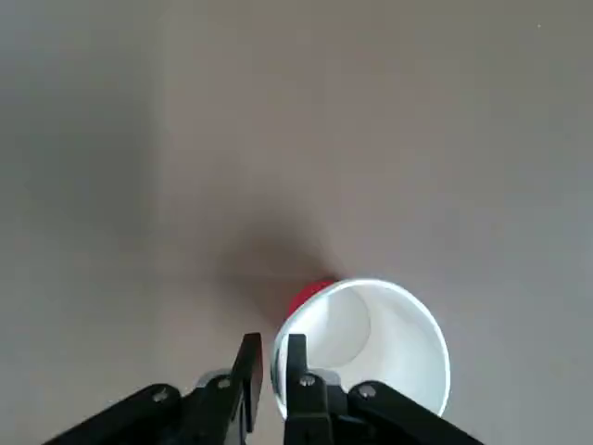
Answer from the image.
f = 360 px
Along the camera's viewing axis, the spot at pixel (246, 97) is 226mm out.
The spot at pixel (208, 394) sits 103mm from the camera.
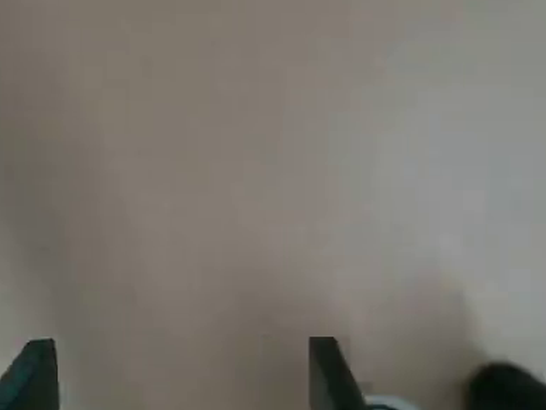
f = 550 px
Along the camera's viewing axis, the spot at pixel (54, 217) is 548mm out.
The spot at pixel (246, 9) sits 550mm from the camera.
